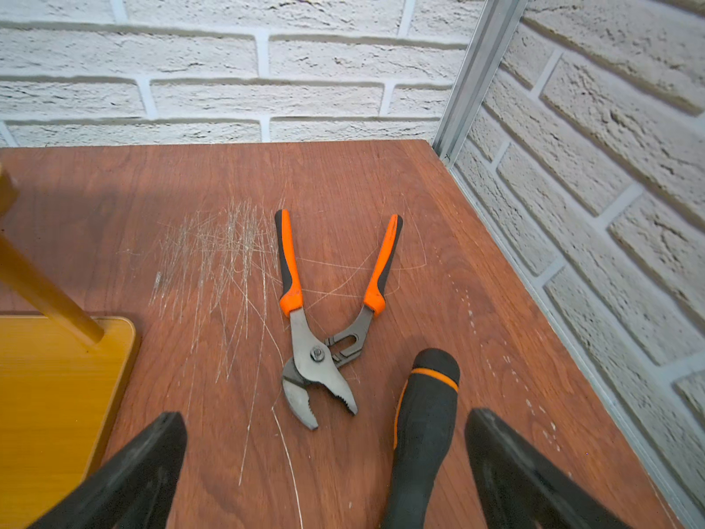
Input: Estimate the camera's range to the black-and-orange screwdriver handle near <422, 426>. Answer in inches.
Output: It's roughly 7.4 inches from the lens.
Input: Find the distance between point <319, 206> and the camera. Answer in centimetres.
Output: 33.2 centimetres from the camera.
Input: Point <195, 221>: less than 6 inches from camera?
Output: No
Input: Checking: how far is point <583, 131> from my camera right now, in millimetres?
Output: Depth: 285 millimetres.
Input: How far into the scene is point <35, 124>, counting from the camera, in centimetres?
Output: It's 30.8 centimetres away.
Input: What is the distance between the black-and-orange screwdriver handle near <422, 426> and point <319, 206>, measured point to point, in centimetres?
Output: approx 22.6 centimetres
